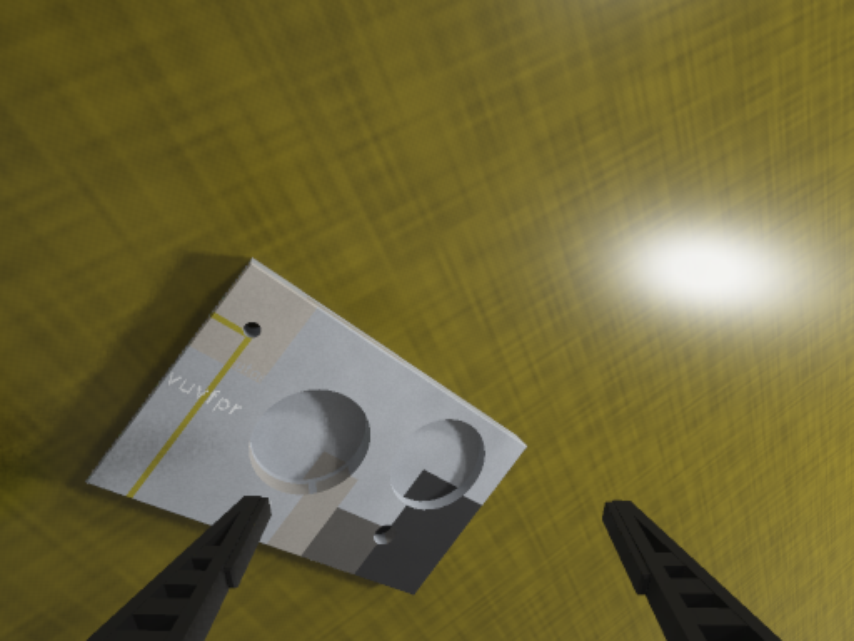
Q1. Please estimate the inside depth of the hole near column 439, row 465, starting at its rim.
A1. 0.2 inches.

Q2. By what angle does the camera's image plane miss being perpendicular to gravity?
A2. 25 deg.

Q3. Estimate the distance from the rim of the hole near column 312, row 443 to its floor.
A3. 0.3 inches.

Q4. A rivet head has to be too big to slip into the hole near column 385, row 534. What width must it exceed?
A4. 0.3 inches.

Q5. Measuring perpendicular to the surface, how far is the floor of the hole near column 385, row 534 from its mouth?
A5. 0.2 inches.

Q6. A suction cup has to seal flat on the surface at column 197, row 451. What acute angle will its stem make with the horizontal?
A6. 90 deg.

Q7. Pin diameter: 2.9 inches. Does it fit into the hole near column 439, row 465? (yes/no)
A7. No.

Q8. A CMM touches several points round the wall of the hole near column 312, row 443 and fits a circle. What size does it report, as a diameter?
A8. 1.5 inches.

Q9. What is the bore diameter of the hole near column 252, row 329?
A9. 0.2 inches.

